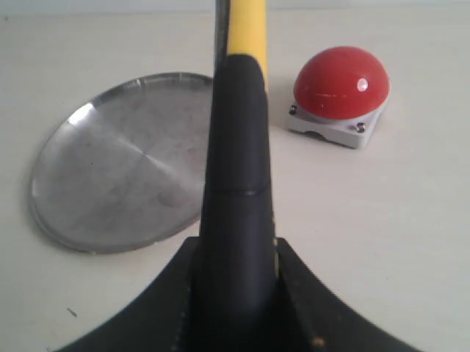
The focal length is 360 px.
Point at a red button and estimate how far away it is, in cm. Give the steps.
Pixel: (341, 84)
Edge pixels: (295, 83), (388, 83)
Size in the image = 388 - 295 = 93 px
Physical size ~ 8.7 cm
Depth = focal length * physical size / size in the image = 360 * 8.7 / 93 = 33.7 cm
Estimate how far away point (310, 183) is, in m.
0.35
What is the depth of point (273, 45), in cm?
50.7
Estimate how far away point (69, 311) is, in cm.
32.8
